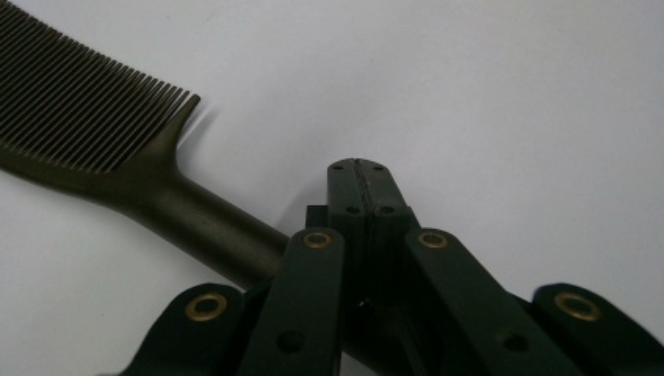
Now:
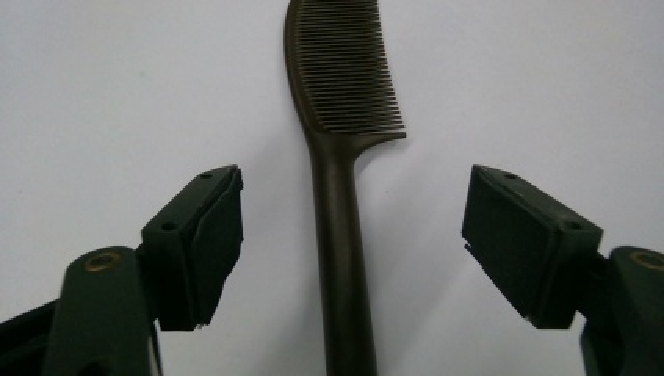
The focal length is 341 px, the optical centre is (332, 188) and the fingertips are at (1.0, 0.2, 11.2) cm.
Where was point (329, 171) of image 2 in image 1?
[160, 200]
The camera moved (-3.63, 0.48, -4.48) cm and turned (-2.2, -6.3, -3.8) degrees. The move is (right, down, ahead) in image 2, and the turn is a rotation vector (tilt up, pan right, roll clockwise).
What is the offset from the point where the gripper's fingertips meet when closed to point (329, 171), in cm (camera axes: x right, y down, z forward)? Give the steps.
Match in image 1: (160, 200)
Lens distortion: small
Without the rotation = (160, 200) rotated by (2.2, 6.3, 3.8) degrees = (205, 177)
Shift in x = 205 - 329 = -124 px
Pixels from centre = 205 - 332 = -127 px
Depth = (focal length * move right - pixels from centre * move ahead) / shift = (341 * (-3.63) - (-127) * (-4.48)) / (-124) = (-1237.83 - 568.96) / (-124) = -1806.79 / (-124) = 14.6 cm
Right of the camera = (x - centre x) * depth / focal length = (329 - 332) * 14.6 / 341 = -0.1 cm
Down from the camera = (y - centre y) * depth / focal length = (171 - 188) * 14.6 / 341 = -0.7 cm
Offset = (right, down, depth) - fingertips = (-0.1, -0.7, 14.6) - (1.0, 0.2, 11.2) = (-1.1, -0.9, 3.4) cm
Between the fingers? no
